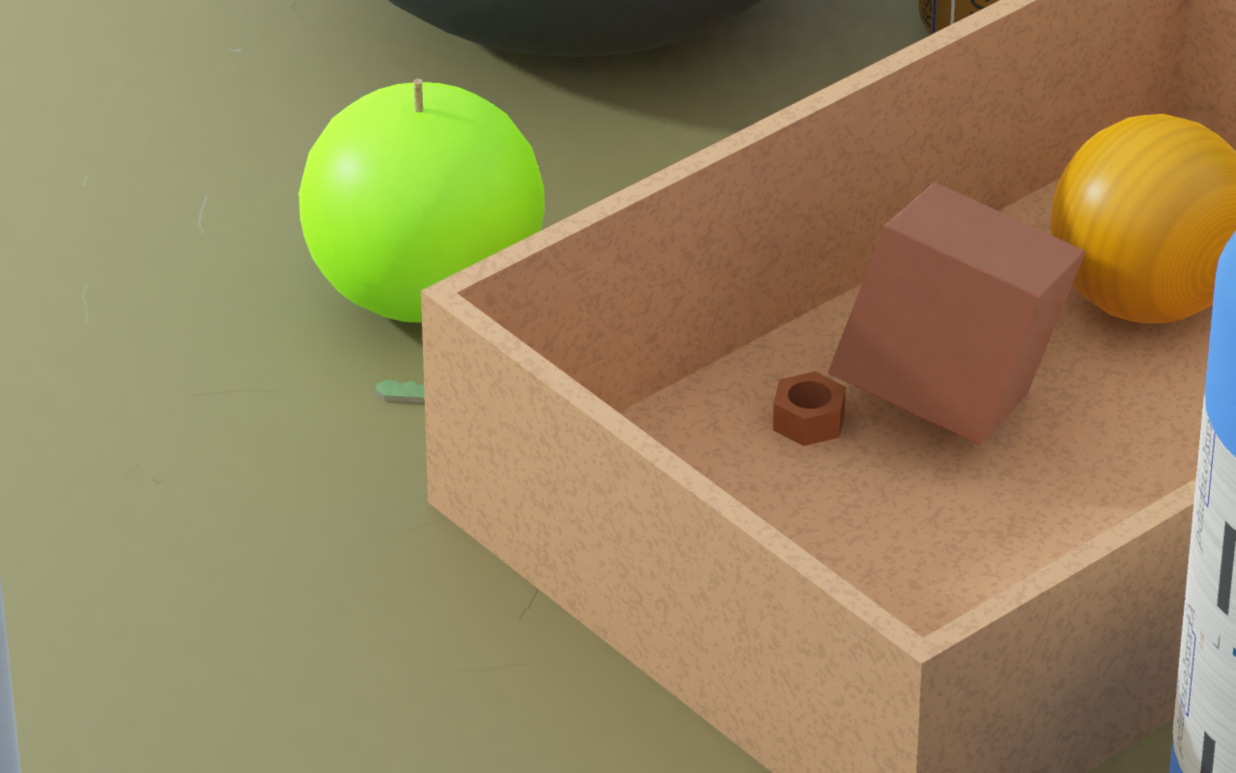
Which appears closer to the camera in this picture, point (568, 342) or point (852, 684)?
point (852, 684)

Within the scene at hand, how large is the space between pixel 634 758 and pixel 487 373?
113 mm

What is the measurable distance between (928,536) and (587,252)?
0.124 m

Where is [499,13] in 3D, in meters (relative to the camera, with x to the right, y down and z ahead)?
(-0.036, -0.114, 1.505)

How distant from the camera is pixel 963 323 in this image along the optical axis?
4.497ft

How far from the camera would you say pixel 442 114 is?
1424mm

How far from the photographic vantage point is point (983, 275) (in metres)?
1.364

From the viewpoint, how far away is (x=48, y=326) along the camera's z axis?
1.454m

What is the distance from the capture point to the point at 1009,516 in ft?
4.527

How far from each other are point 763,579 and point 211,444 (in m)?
0.214

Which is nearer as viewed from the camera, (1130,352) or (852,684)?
(852,684)

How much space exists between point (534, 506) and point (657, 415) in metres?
0.084

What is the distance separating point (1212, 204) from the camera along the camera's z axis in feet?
4.631

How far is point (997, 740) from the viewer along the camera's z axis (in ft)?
4.149

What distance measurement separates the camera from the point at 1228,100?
1510 mm

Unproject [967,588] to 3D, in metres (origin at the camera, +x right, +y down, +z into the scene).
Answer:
(0.096, 0.056, 1.356)

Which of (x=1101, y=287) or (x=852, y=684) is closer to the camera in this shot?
(x=852, y=684)
